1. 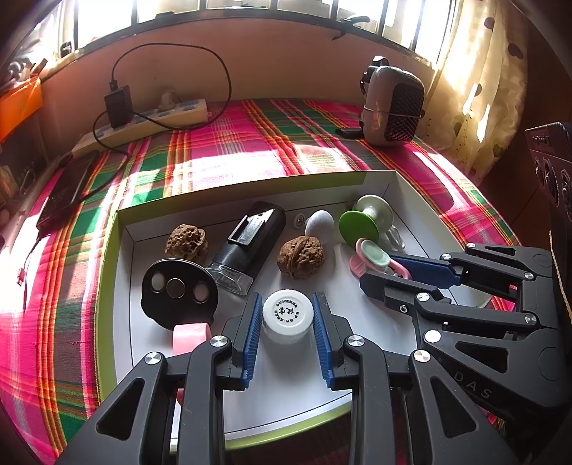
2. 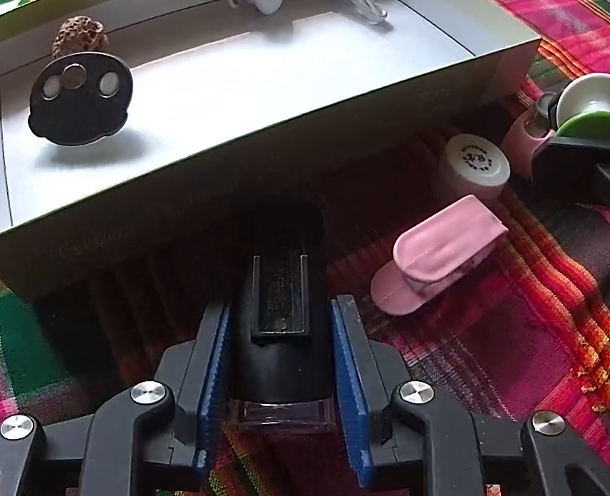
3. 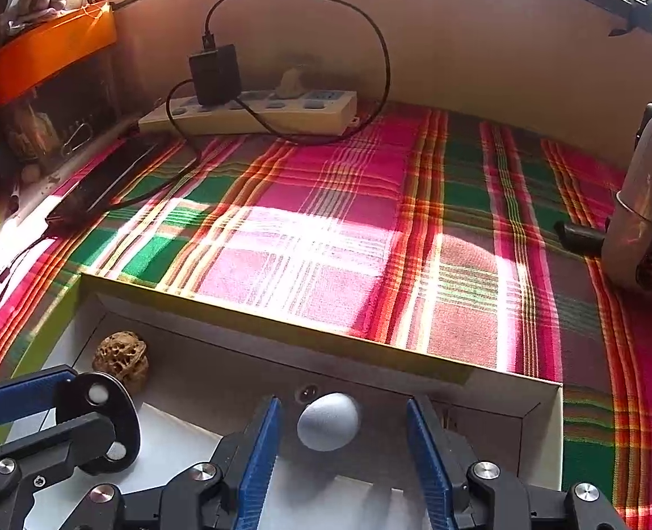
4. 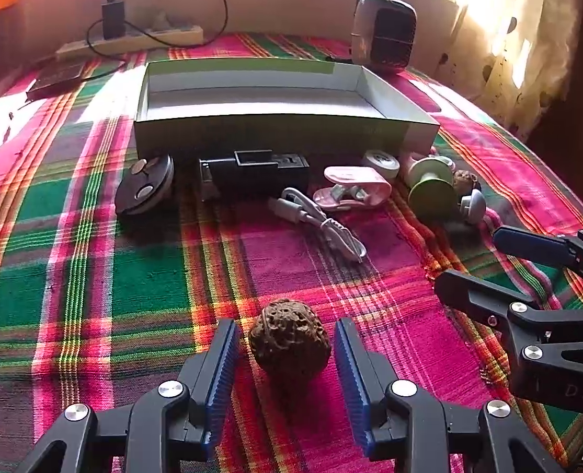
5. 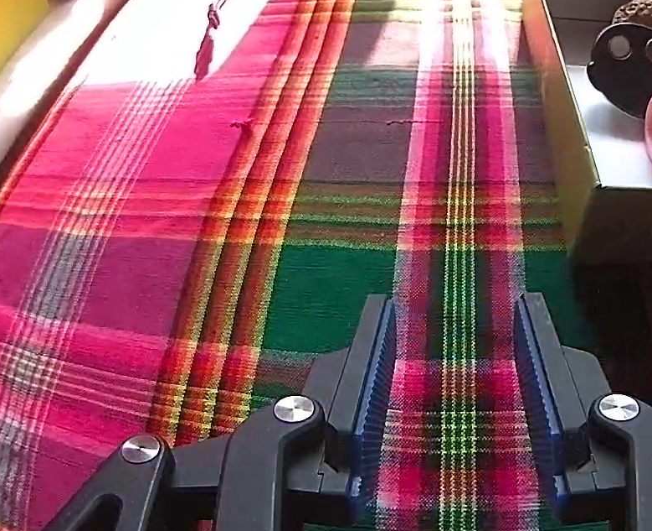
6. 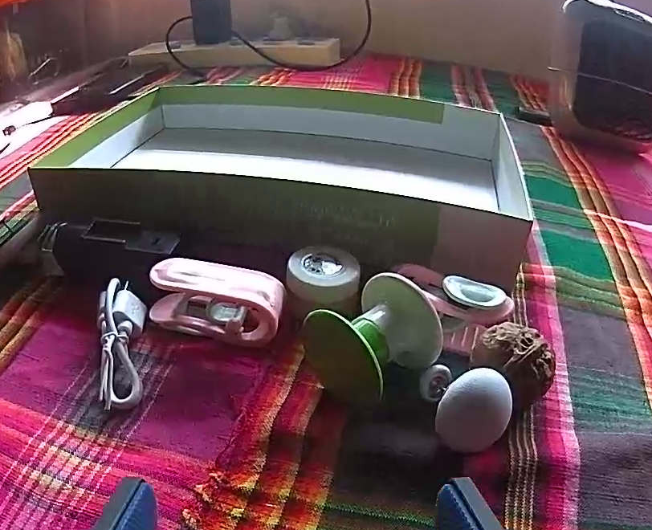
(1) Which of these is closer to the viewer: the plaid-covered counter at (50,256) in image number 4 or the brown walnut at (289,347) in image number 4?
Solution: the brown walnut
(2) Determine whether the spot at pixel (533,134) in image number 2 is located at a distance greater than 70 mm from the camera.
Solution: yes
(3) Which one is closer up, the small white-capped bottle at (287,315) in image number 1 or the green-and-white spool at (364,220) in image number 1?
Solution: the small white-capped bottle
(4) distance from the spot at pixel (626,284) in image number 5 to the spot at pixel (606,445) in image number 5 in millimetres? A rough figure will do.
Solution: 84 mm
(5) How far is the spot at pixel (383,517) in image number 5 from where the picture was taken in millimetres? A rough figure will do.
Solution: 119 mm
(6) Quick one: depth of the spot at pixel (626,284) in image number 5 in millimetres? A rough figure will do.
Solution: 137 mm
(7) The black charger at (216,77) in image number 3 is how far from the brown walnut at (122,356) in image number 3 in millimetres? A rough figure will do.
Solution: 320 mm
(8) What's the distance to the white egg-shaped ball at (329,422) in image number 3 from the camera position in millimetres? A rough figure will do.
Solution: 116 mm
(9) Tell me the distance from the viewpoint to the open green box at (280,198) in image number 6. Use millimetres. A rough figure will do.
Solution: 205 mm
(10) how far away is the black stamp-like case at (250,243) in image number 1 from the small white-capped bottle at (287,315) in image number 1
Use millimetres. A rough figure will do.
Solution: 48 mm
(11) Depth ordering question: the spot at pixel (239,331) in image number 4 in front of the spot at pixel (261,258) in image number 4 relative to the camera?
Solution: yes
